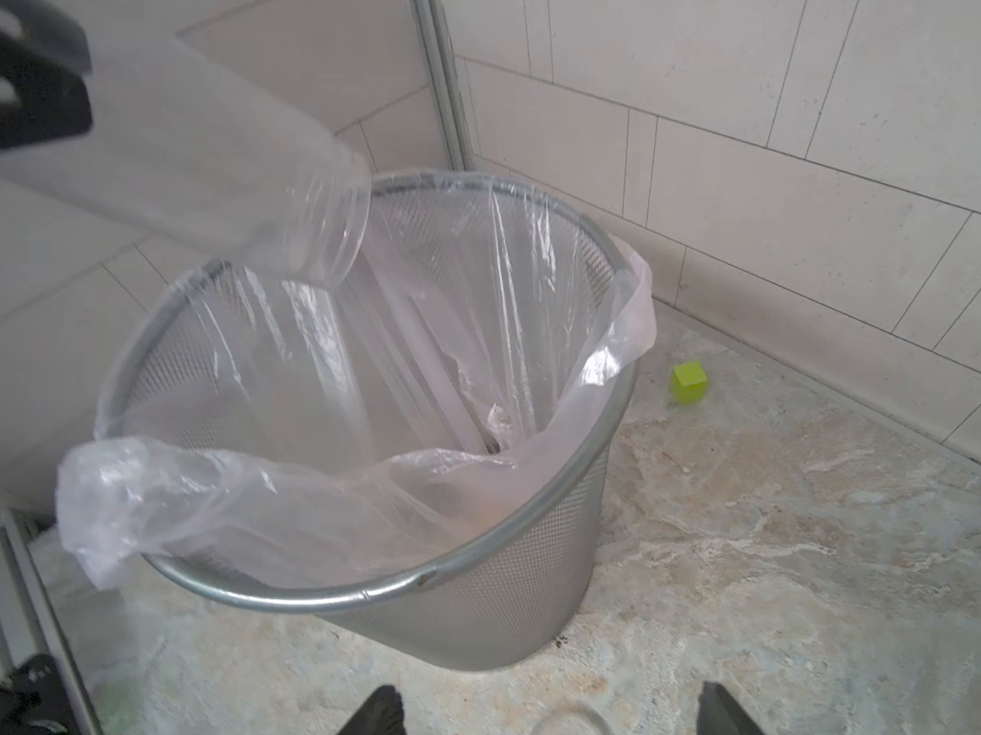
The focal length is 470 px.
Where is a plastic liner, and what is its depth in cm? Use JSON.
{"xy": [347, 423], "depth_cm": 33.5}
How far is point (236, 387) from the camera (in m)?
0.283
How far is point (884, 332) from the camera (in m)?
0.467
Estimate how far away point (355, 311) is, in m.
0.327
